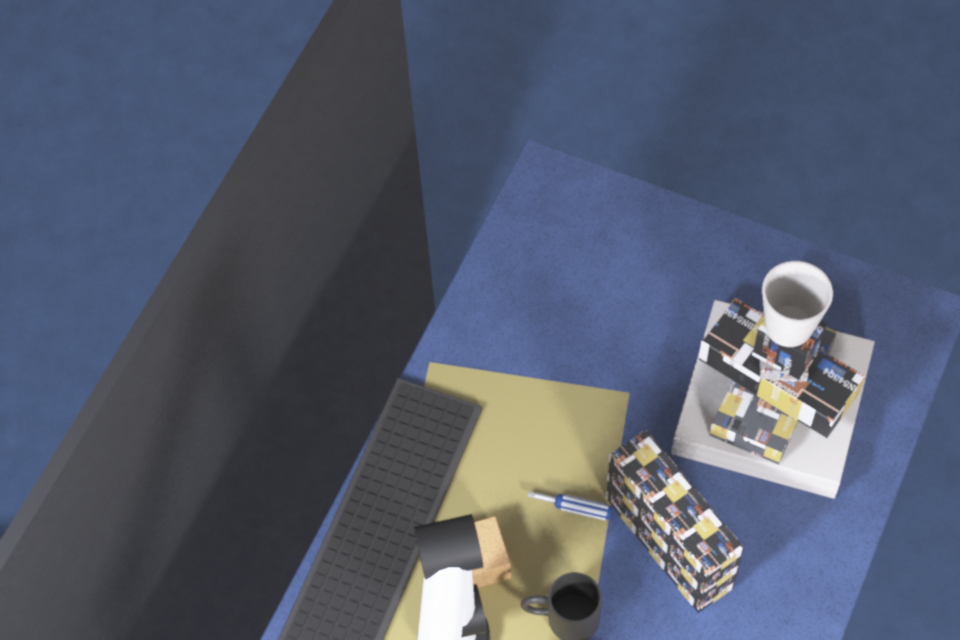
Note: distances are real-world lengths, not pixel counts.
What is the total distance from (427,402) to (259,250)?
1.054 ft

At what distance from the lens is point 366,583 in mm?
2452

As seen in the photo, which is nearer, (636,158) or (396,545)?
(396,545)

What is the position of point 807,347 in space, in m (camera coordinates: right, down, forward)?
(0.421, 0.035, 2.346)

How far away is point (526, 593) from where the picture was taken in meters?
2.46

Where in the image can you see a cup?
(794,301)

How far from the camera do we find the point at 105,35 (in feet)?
12.93

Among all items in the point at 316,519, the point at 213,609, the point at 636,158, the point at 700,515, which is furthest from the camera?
the point at 636,158

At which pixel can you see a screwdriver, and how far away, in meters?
(577, 505), 2.492 meters

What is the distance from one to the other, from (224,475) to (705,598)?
2.462ft

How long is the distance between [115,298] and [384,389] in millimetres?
637

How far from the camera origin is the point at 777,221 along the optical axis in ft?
12.02

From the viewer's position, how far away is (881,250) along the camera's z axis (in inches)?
142.70

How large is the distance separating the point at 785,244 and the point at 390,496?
2.304 feet

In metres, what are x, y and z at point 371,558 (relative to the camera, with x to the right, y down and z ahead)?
(-0.147, 0.323, 2.469)

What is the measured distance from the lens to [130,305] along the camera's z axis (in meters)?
3.62

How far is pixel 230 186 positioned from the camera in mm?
2331

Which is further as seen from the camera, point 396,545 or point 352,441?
point 352,441

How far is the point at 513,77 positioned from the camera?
3853 mm
